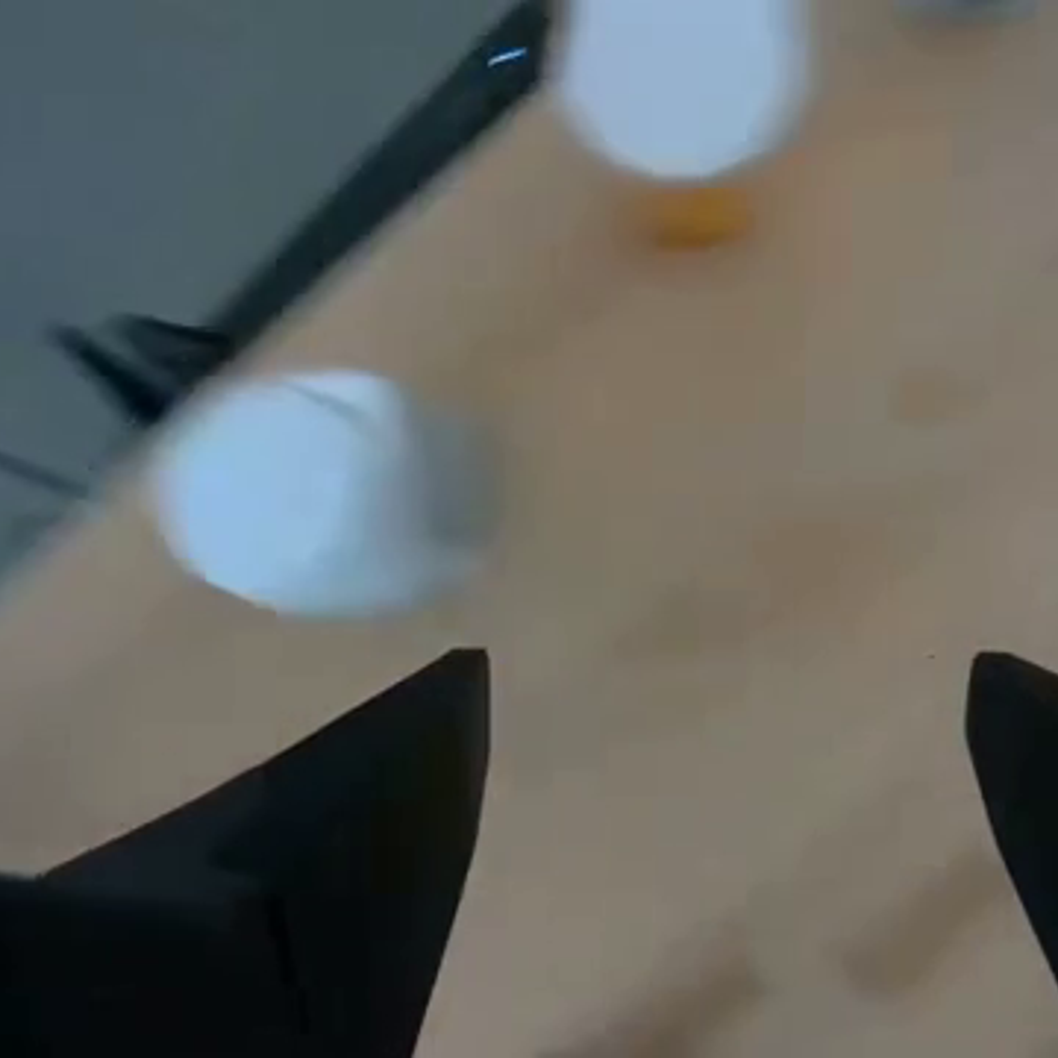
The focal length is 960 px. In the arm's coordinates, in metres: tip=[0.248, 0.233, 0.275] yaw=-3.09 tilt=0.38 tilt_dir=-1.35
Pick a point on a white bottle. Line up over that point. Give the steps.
White bottle: pixel (321, 483)
Spot straight below the gripper: (737, 626)
Error right in the picture ≈ -0.074 m
Error up in the picture ≈ 0.030 m
Picture right, in the arm's axes = (cos(yaw), sin(yaw)) = (cos(-3.09), sin(-3.09)) = (-0.999, -0.052)
Picture up, in the arm's axes = (-sin(yaw), cos(yaw)) = (0.052, -0.999)
Move = error right × picture right + error up × picture up = -0.074 × (-0.999, -0.052) + 0.030 × (0.052, -0.999) = (0.075, -0.026) m
Goal = tip + move = (0.248, 0.233) + (0.075, -0.026) = (0.323, 0.207) m
Length of the move = √(0.075² + (-0.026)²) = 0.079 m
Lined up before the move (within 0.02 m)? 0.079 ≥ 0.02, so no
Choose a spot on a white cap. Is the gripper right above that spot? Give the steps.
White cap: pixel (683, 69)
Spot straight below the gripper: (737, 626)
Error right in the picture ≈ -0.010 m
Error up in the picture ≈ 0.107 m
Picture right, in the arm's axes = (cos(yaw), sin(yaw)) = (cos(-3.09), sin(-3.09)) = (-0.999, -0.052)
Picture up, in the arm's axes = (-sin(yaw), cos(yaw)) = (0.052, -0.999)
Move = error right × picture right + error up × picture up = -0.010 × (-0.999, -0.052) + 0.107 × (0.052, -0.999) = (0.016, -0.106) m
Goal = tip + move = (0.248, 0.233) + (0.016, -0.106) = (0.264, 0.127) m
Length of the move = √(0.016² + (-0.106)²) = 0.107 m
Lined up (within 0.02 m)? 0.107 ≥ 0.02, so no
